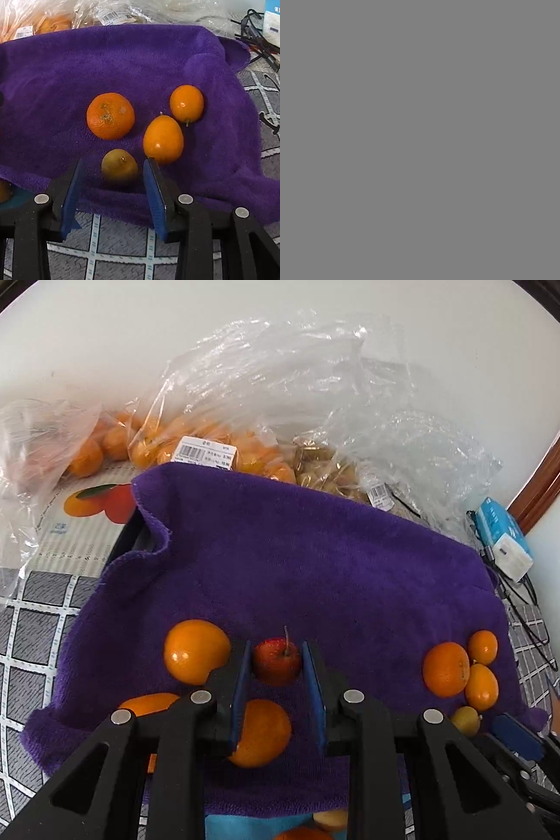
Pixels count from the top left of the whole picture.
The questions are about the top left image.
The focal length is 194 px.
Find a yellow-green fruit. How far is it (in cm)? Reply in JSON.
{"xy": [119, 166], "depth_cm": 12.3}
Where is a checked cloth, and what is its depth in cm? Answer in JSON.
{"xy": [109, 261], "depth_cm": 11.1}
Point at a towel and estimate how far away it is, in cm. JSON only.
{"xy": [109, 63], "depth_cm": 24.0}
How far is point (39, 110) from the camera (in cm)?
21.1
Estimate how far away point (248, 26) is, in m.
0.26
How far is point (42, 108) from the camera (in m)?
0.21
